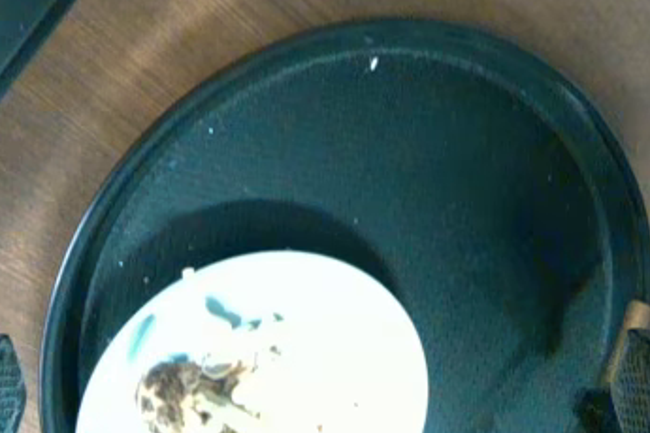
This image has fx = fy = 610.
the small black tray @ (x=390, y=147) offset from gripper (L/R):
right 35 mm
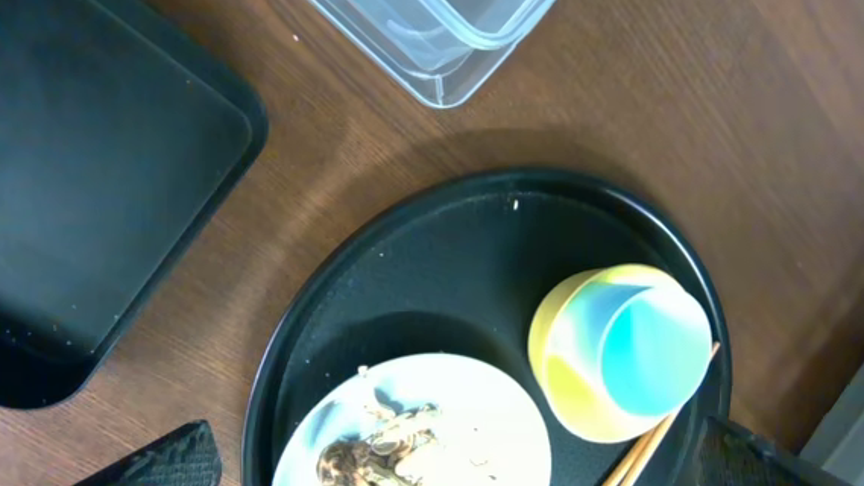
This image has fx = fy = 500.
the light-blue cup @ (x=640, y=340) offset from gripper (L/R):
right 118 mm
